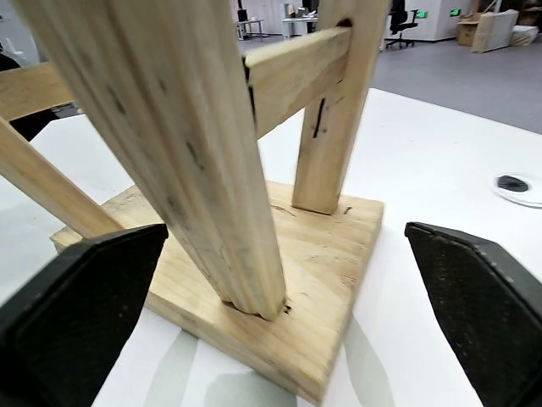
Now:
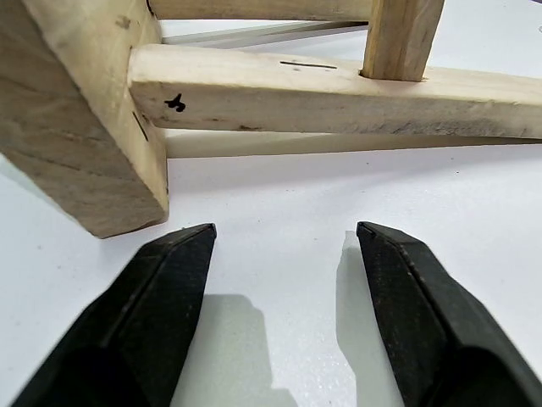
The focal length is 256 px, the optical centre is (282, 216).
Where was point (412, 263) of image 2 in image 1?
on the gripper
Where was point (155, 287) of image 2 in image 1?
on the gripper
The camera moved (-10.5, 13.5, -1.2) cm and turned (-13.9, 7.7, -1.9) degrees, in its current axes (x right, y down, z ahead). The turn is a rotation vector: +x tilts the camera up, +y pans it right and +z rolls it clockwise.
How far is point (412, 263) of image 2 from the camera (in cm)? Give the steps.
In image 1: it moves with the camera, so can't triangulate
Depth by eye ≈ 6.5 cm
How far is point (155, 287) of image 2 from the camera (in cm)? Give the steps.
In image 1: it moves with the camera, so can't triangulate
Depth by eye ≈ 6.1 cm
